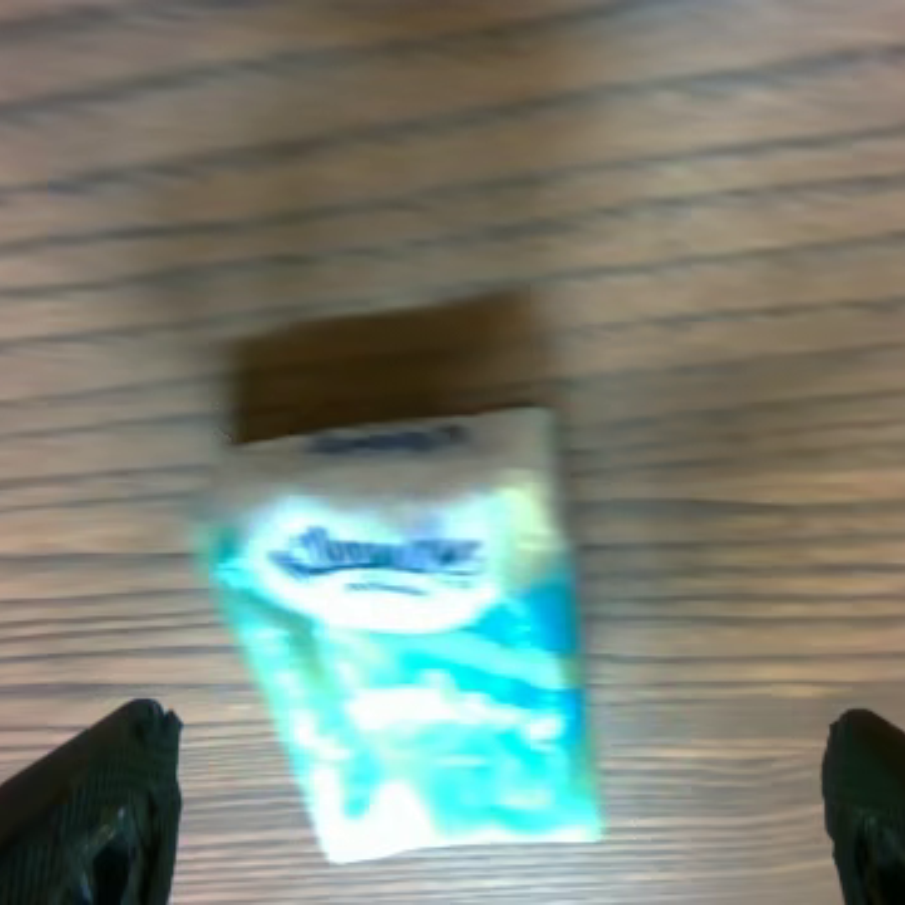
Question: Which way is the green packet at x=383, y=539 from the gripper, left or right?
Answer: Left!

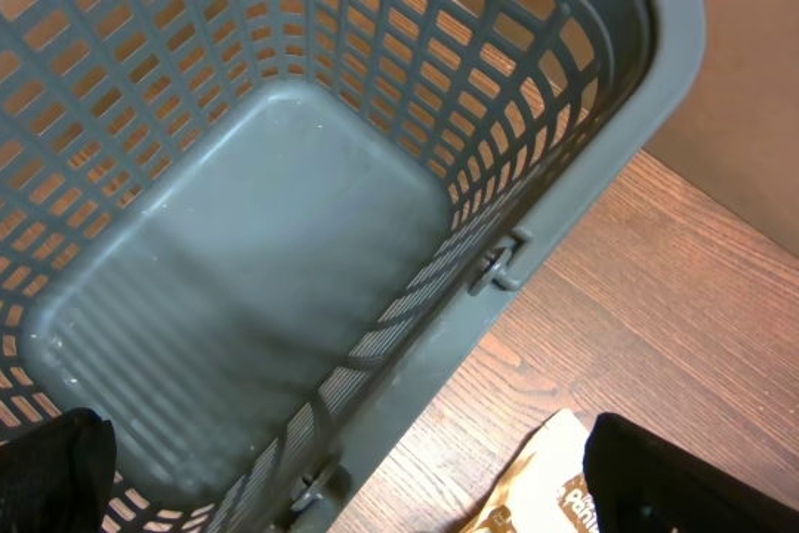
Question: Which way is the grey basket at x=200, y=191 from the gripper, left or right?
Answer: Left!

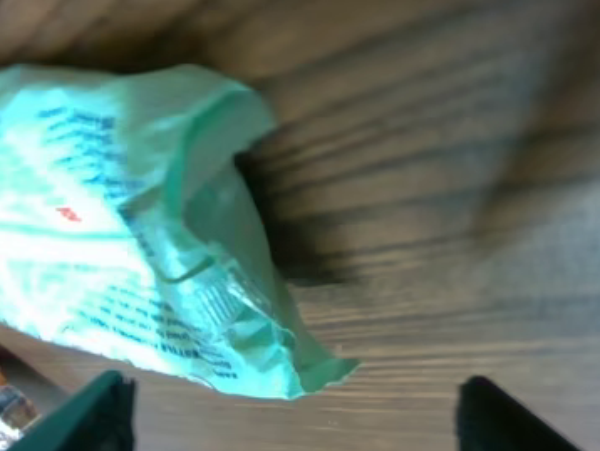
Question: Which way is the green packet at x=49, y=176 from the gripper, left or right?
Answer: Left!

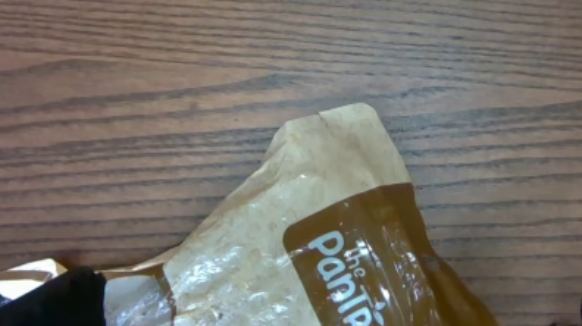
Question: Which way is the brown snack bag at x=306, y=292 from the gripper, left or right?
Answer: Left!

